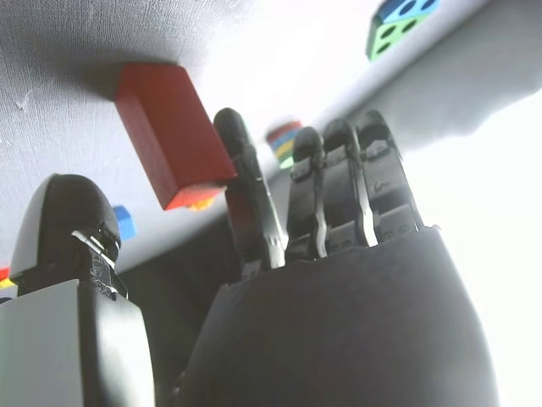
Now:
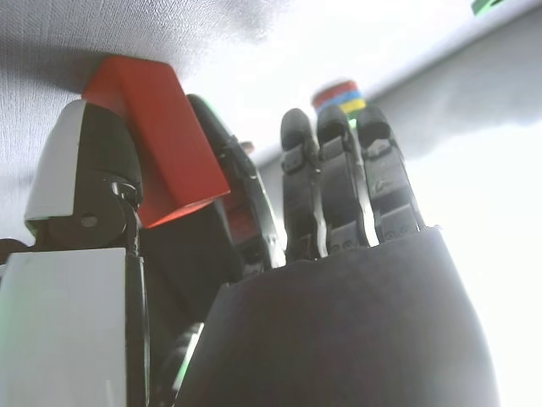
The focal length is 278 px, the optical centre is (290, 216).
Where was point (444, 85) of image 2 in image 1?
[391, 105]
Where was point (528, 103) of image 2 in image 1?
[463, 114]
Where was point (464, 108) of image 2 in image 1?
[411, 124]
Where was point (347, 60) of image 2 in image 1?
[273, 114]
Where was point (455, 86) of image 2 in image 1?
[400, 105]
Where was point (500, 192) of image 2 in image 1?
[457, 196]
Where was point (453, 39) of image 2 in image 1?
[378, 72]
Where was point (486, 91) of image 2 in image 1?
[426, 107]
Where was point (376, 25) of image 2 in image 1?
[275, 93]
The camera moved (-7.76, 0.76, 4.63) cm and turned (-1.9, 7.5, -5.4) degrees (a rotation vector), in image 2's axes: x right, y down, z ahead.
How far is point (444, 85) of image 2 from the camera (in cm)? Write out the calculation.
Same point in image 1: (391, 105)
Lens distortion: small
Corrected for the turn = (391, 105) rotated by (1.9, -7.5, 5.4) degrees = (363, 107)
Parallax in x = 363 − 444 = -81 px
Pixels from centre = 363 − 290 = 73 px
Depth = (focal length × move right − pixels from centre × move ahead) ÷ parallax = (278 × (-7.76) − 73 × 4.63) ÷ (-81) = (-2157.28 − 337.99) ÷ (-81) = -2495.27 ÷ (-81) = 30.8 cm
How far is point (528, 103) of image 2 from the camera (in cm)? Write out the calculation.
Same point in image 1: (463, 114)
Lens distortion: small
Corrected for the turn = (463, 114) rotated by (1.9, -7.5, 5.4) degrees = (426, 125)
Parallax in x = 426 − 528 = -102 px
Pixels from centre = 426 − 290 = 136 px
Depth = (focal length × move right − pixels from centre × move ahead) ÷ parallax = (278 × (-7.76) − 136 × 4.63) ÷ (-102) = (-2157.28 − 629.68) ÷ (-102) = -2786.96 ÷ (-102) = 27.3 cm
